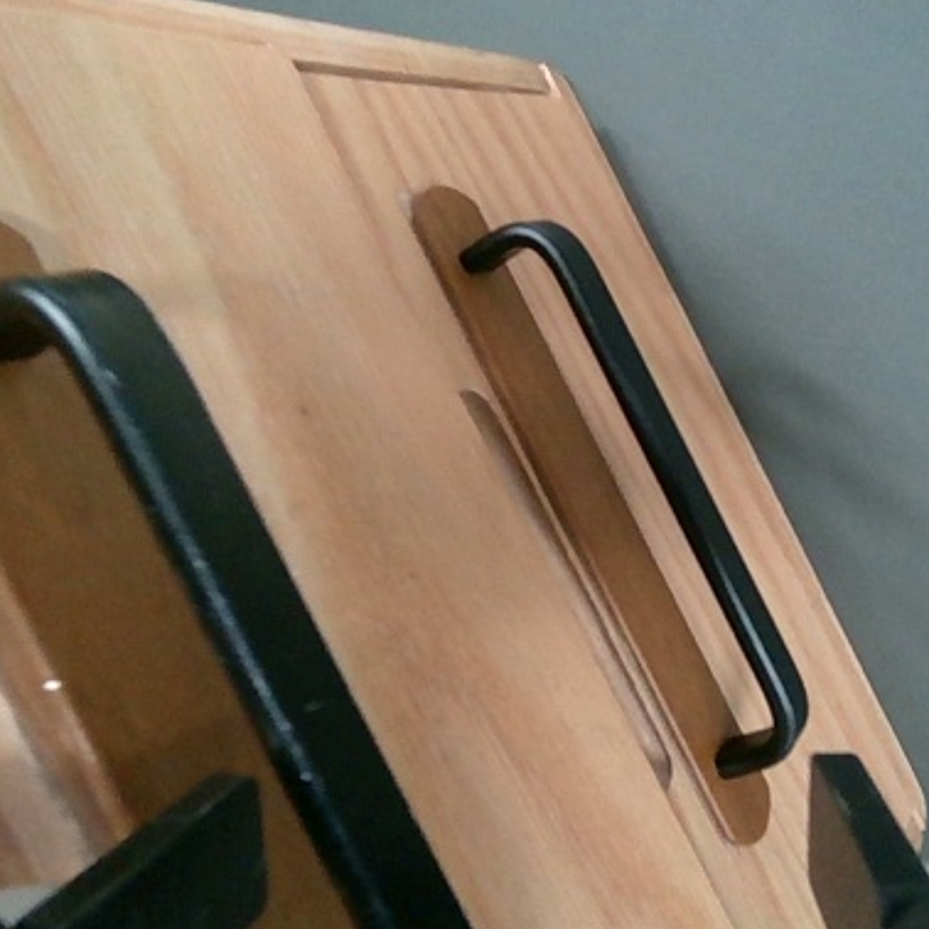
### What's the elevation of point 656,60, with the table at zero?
0 millimeters

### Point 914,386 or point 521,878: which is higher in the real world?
point 521,878

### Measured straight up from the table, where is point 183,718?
279 millimeters

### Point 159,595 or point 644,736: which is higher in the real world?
point 159,595

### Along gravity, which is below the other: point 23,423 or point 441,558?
point 441,558

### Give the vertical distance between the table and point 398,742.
236 millimeters

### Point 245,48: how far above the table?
177 millimeters

